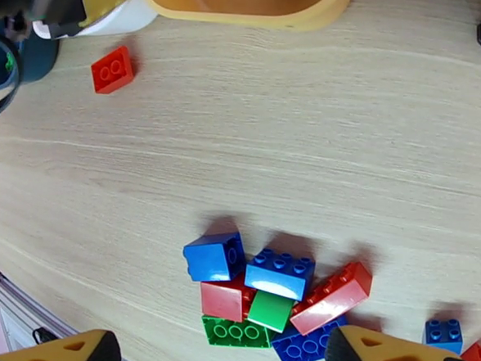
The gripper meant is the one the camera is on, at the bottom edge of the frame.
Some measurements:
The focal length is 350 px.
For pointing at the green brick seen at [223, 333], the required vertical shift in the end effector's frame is down.
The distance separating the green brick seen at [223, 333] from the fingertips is 9 inches.
